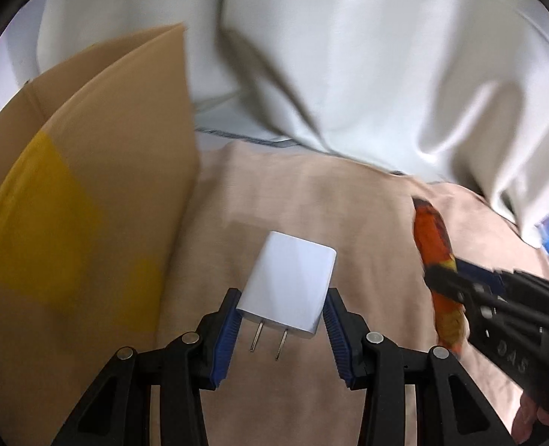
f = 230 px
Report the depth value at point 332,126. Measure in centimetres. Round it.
The camera is 23 cm from point 332,126.

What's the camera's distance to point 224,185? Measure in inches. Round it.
Approximately 9 in.

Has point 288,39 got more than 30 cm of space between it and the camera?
No

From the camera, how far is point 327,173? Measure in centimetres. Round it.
It's about 27 cm away.

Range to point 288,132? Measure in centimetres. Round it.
Depth: 24 cm.

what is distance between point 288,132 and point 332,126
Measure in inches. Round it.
2 in or so.

